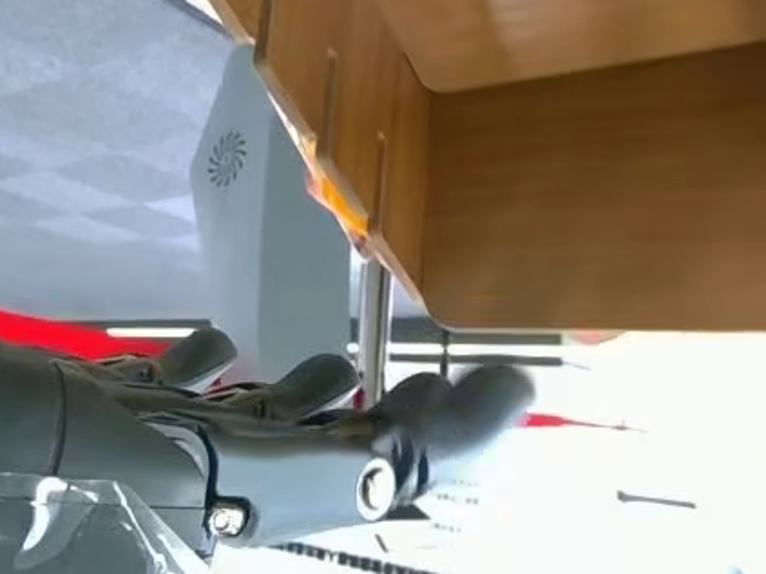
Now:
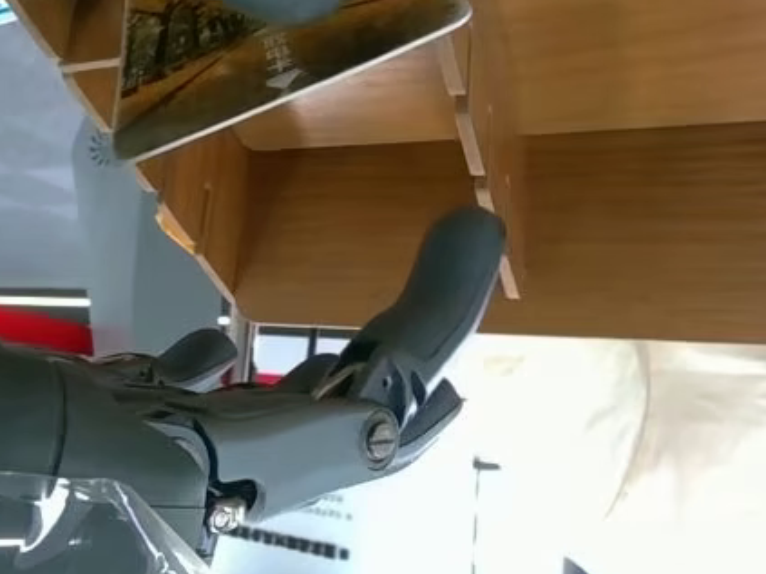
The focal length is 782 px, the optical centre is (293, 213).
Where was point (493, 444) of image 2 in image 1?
[691, 483]
